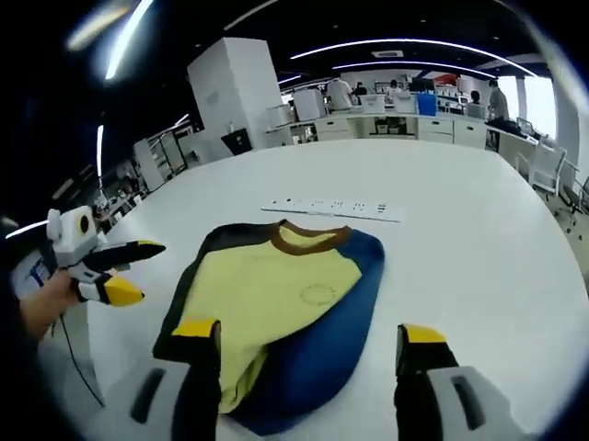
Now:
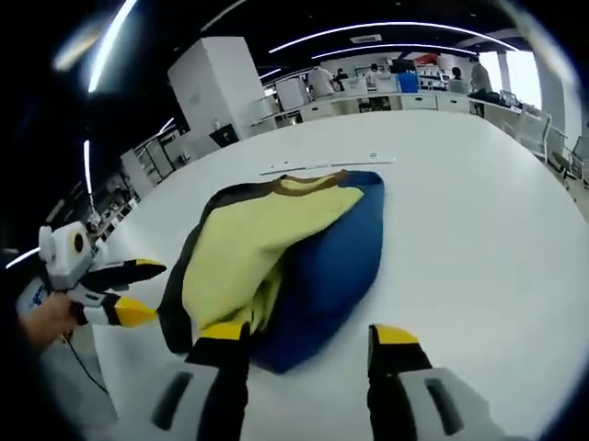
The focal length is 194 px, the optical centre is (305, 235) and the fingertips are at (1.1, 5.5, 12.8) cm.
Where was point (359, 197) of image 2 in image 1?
[355, 279]
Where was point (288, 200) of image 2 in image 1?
[284, 258]
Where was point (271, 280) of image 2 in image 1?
[255, 359]
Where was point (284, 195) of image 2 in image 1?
[281, 249]
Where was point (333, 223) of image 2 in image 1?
[324, 315]
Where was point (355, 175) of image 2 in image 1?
[357, 237]
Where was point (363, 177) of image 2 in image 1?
[364, 243]
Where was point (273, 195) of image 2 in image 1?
[270, 245]
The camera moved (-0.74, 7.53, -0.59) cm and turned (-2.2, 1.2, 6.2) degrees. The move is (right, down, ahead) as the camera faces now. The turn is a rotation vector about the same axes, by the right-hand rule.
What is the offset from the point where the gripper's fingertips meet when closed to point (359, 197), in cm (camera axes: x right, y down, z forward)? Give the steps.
Same point in image 1: (355, 279)
Lens distortion: small
With the camera's turn undone = (355, 279) rotated by (2.2, -1.2, -6.2) degrees = (354, 266)
Parallax in y = 266 − 197 = 69 px
Pixels from centre = 266 − 235 = 31 px
Depth = (focal length × move down − pixels from centre × move ahead) ÷ parallax = (194 × 7.53 − 31 × (-0.59)) ÷ 69 = (1460.82 − (-18.29)) ÷ 69 = 1479.11 ÷ 69 = 21.4 cm
Right of the camera ≈ 6.2 cm
Down from the camera ≈ -4.4 cm
Offset = (right, down, depth) − fingertips = (6.2, -4.4, 21.4) − (1.1, 5.5, 12.8) = (5.1, -9.9, 8.6) cm
Would the fingertips close on that exact spot? no
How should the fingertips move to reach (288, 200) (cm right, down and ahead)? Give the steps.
Same point in image 1: (284, 258)
Lens distortion: small
With the camera's turn undone = (284, 258) rotated by (2.2, -1.2, -6.2) degrees = (282, 253)
Parallax in y = 253 − 200 = 53 px
Pixels from centre = 253 − 235 = 18 px
Depth = (focal length × move down − pixels from centre × move ahead) ÷ parallax = (194 × 7.53 − 18 × (-0.59)) ÷ 53 = (1460.82 − (-10.62)) ÷ 53 = 1471.44 ÷ 53 = 27.8 cm
Right of the camera = (x − centre x) × depth ÷ focal length = (288 − 305) × 27.8 ÷ 194 = -2.4 cm
Down from the camera = (y − centre y) × depth ÷ focal length = (200 − 235) × 27.8 ÷ 194 = -5.0 cm
Offset = (right, down, depth) − fingertips = (-2.4, -5.0, 27.8) − (1.1, 5.5, 12.8) = (-3.5, -10.5, 15.0) cm
Would the fingertips close on that exact spot? no
